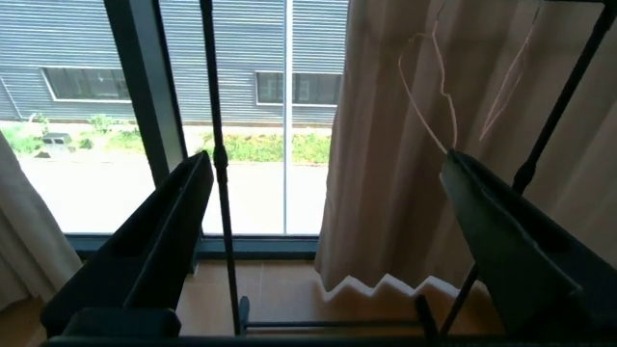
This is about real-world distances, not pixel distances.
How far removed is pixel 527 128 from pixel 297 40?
770 millimetres

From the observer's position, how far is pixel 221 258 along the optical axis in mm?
1518

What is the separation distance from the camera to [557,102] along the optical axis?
700 mm

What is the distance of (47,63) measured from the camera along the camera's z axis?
1.061 meters

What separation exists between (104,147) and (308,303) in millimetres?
1048

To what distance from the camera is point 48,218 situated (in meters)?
1.087

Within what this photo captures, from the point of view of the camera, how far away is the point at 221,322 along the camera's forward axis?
1.266 m

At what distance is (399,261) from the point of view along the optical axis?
1352 mm

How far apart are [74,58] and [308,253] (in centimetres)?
118.6

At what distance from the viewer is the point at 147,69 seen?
94.8 cm

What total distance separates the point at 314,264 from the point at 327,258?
18.0 centimetres

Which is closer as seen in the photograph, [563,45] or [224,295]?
[563,45]

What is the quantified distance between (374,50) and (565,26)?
1.572ft

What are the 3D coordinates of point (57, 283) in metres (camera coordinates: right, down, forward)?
(-0.983, 0.437, 1.244)

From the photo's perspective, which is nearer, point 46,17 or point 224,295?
point 46,17

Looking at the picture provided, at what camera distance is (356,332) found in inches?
49.14

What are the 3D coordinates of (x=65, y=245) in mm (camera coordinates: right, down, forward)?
(-894, 267, 1167)

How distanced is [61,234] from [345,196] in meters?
1.037

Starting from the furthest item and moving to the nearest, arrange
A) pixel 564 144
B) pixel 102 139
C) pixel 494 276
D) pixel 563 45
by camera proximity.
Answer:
pixel 102 139 > pixel 564 144 > pixel 563 45 > pixel 494 276

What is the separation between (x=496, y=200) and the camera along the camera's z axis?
0.146 m

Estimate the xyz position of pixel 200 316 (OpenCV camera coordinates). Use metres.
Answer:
(-0.431, 0.582, 1.281)

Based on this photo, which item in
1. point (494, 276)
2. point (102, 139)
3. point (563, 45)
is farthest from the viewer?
point (102, 139)

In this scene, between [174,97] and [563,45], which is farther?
[174,97]
